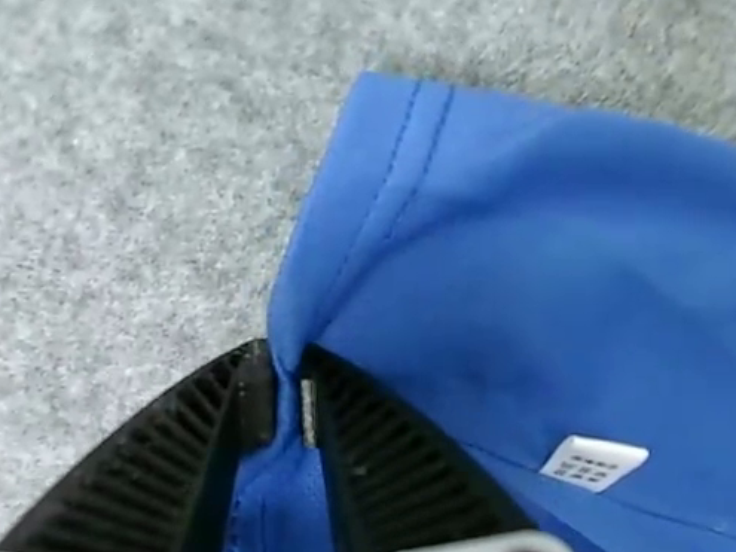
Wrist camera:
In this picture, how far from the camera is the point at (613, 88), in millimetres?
The depth is 139 millimetres.
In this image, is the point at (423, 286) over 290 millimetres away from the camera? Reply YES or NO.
NO
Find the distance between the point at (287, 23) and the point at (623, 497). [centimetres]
Looks like 12.6 centimetres.
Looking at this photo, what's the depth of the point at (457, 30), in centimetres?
About 13.0 centimetres from the camera.
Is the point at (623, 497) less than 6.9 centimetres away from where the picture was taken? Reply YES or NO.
NO
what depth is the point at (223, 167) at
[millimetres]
I'd estimate 133 millimetres.
